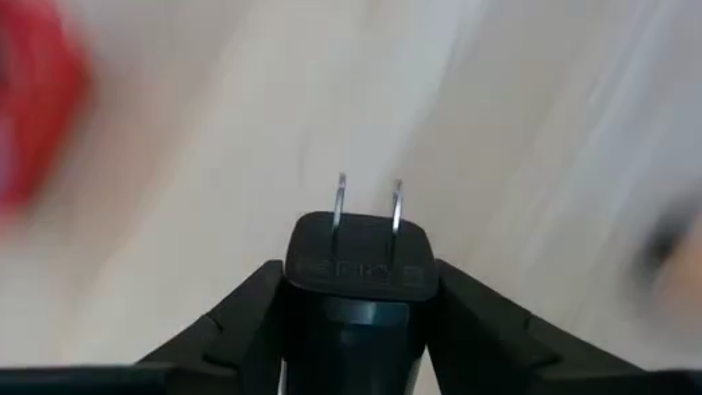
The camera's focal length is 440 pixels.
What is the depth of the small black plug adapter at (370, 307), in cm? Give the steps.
Real size ~ 2.8 cm
Edges: (284, 287), (425, 320)
Size in pixels = sqrt((425 - 284)**2 + (320 - 287)**2) = 145 px
Depth = focal length * real size / size in pixels = 440 * 2.8 / 145 = 8.5 cm
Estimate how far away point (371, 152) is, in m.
0.191
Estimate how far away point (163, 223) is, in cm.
20.0
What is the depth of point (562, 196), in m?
0.179
